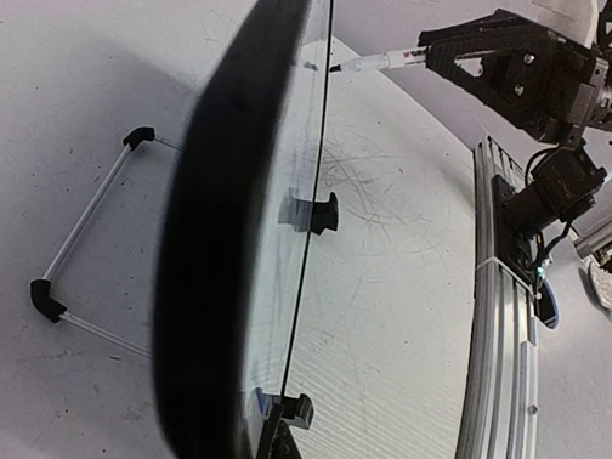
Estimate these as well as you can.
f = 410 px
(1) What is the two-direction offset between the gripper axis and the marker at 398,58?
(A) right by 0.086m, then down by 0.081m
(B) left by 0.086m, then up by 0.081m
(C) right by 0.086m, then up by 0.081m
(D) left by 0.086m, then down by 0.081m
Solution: C
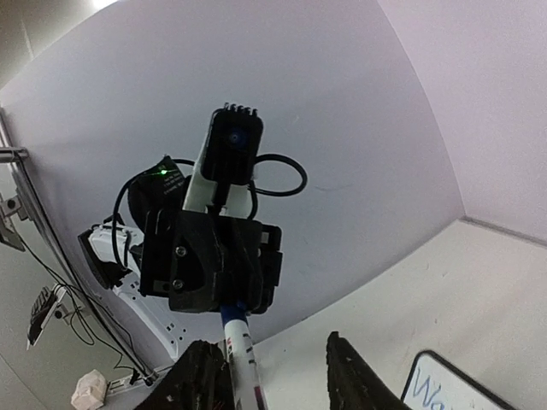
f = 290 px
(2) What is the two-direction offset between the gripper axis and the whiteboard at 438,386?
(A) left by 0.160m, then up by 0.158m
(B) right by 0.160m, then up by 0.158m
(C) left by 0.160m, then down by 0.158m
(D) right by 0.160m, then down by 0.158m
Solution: D
